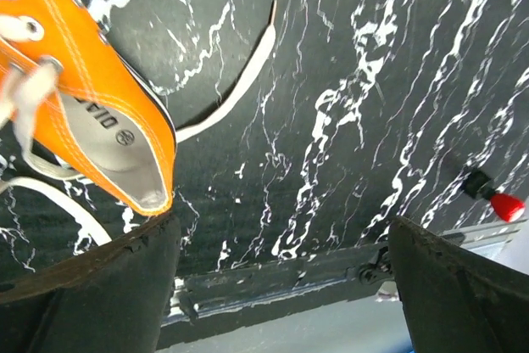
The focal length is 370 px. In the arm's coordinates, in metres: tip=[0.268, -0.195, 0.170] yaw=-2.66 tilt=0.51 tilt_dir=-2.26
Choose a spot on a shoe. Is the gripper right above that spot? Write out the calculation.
Shoe: pixel (24, 46)
Going straight down, the gripper lands at: (183, 72)
Error right in the picture ≈ -0.076 m
Error up in the picture ≈ 0.051 m
Picture right, in the arm's axes = (cos(yaw), sin(yaw)) = (cos(-2.66), sin(-2.66)) = (-0.886, -0.463)
Picture up, in the arm's axes = (-sin(yaw), cos(yaw)) = (0.463, -0.886)
Move = error right × picture right + error up × picture up = -0.076 × (-0.886, -0.463) + 0.051 × (0.463, -0.886) = (0.091, -0.010) m
Goal = tip + move = (0.268, -0.195) + (0.091, -0.010) = (0.359, -0.205) m
Distance to move = √(0.091² + (-0.010)²) = 0.092 m
Lined up (within 0.02 m)? 0.092 ≥ 0.02, so no
